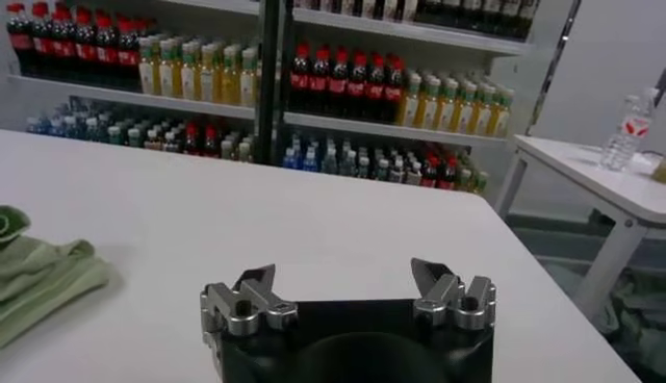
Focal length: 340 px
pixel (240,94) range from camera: 128 cm
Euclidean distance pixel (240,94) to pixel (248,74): 8 cm
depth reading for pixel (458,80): 134 cm
